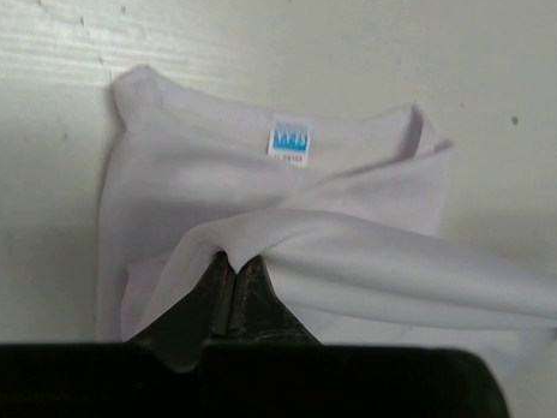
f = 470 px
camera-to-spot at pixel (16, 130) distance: 21.4 centimeters
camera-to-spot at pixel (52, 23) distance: 21.2 centimeters
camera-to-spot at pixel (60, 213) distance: 23.0 centimeters
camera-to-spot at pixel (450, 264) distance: 19.5 centimeters
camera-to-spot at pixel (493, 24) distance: 33.1 centimeters
